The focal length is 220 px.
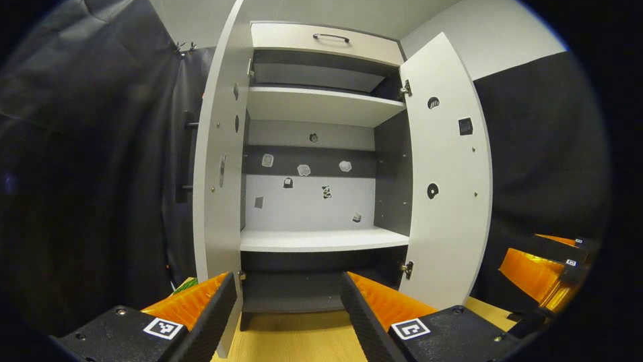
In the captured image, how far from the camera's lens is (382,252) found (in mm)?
721

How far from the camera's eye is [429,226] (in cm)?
47.7

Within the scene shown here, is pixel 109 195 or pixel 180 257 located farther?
pixel 180 257

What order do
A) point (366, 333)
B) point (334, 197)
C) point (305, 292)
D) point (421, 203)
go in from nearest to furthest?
point (366, 333) → point (421, 203) → point (305, 292) → point (334, 197)

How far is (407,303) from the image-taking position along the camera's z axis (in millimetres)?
96

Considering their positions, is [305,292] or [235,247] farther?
[305,292]

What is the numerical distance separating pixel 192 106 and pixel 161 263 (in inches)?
32.76

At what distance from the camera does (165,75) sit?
671 millimetres

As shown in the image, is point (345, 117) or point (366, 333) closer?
point (366, 333)

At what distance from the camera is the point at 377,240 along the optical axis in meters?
0.576

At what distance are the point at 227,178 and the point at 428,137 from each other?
0.466 meters

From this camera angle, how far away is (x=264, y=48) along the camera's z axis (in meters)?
0.480

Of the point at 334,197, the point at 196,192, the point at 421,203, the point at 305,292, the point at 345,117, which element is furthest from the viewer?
the point at 334,197

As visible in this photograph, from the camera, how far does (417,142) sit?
537 mm

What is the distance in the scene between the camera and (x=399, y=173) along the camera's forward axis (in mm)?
654

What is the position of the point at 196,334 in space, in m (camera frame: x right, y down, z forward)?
(-0.050, 0.077, 0.058)

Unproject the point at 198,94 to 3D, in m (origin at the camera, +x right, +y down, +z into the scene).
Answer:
(-0.558, -0.471, 0.814)

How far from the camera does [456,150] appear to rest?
0.391m

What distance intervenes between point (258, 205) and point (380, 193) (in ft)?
1.488

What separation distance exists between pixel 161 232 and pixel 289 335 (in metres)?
0.705

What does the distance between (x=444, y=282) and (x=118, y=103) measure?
3.452 feet

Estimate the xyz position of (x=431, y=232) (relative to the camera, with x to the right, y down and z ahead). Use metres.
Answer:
(0.274, 0.141, 0.469)

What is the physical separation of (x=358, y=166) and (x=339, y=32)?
556 millimetres
